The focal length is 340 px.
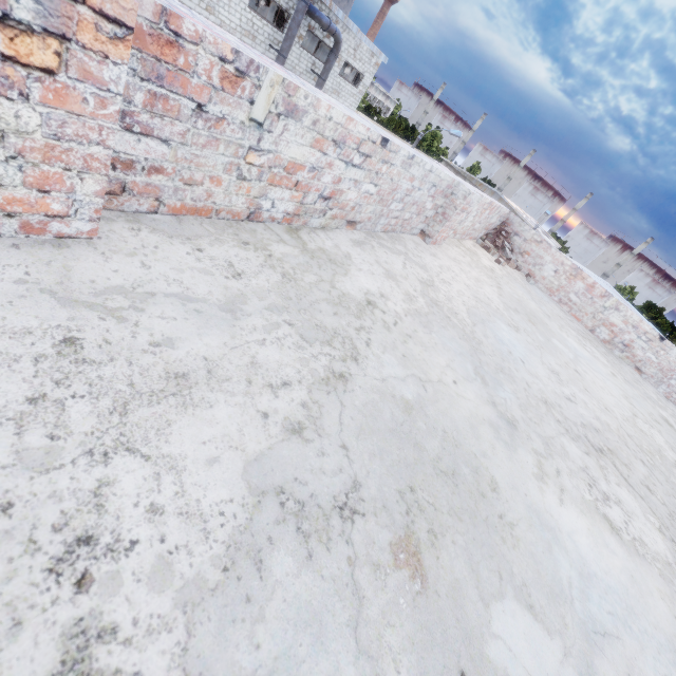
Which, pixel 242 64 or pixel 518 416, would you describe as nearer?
pixel 242 64

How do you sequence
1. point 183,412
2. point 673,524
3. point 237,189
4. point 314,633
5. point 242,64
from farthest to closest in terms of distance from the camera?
point 673,524 → point 237,189 → point 242,64 → point 183,412 → point 314,633

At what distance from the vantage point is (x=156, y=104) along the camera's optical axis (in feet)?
4.35

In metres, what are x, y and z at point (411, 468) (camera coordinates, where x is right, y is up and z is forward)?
(0.32, -0.56, 1.46)

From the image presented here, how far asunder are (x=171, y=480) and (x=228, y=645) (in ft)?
1.32

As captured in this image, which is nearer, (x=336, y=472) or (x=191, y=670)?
(x=191, y=670)

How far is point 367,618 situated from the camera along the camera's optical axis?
0.96 m

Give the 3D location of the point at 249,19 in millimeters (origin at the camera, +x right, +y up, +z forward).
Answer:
(-4974, 17960, 19062)

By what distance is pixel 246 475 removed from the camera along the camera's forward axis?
104 centimetres

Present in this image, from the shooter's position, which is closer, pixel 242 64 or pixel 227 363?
pixel 227 363

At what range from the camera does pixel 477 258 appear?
5.95 meters

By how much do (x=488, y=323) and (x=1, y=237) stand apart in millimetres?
3665

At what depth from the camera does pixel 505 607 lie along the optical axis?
1.24 meters

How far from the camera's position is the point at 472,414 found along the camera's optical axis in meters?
2.07

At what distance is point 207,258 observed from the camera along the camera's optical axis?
1680mm

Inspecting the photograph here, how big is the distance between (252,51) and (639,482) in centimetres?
412

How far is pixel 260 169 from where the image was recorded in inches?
75.4

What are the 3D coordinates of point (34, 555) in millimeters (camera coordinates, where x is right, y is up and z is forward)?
(-620, -443, 690)

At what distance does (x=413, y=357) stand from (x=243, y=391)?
1231mm

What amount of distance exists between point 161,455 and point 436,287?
9.92 ft

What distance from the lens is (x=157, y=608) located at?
0.74m

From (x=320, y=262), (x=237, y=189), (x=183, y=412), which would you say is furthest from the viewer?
(x=320, y=262)

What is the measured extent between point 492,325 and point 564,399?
0.96m
